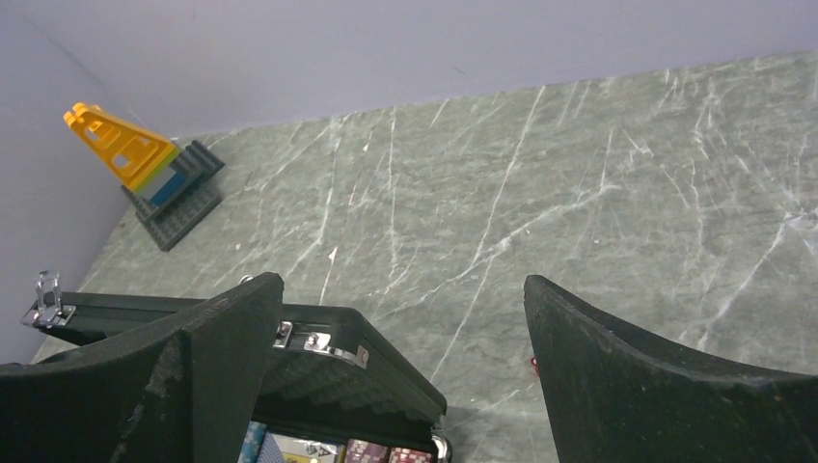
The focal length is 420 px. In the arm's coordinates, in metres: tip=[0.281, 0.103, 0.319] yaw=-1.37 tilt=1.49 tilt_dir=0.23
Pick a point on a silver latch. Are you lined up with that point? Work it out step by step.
Silver latch: at (46, 315)
Going straight down, the gripper lands at: (522, 431)
Offset right in the image ≈ -0.302 m
Offset up in the image ≈ 0.050 m
Image right, in the arm's axes = (cos(yaw), sin(yaw)) = (cos(-1.37), sin(-1.37)) = (0.199, -0.980)
Image up, in the arm's axes = (-sin(yaw), cos(yaw)) = (0.980, 0.199)
Move = offset right · image right + offset up · image up = -0.302 · (0.199, -0.980) + 0.050 · (0.980, 0.199) = (-0.011, 0.306) m
New position = tip + move = (0.281, 0.103) + (-0.011, 0.306) = (0.270, 0.409) m
Length of the move = √((-0.011)² + 0.306²) = 0.306 m
Lined up (within 0.02 m)? 0.306 ≥ 0.02, so no
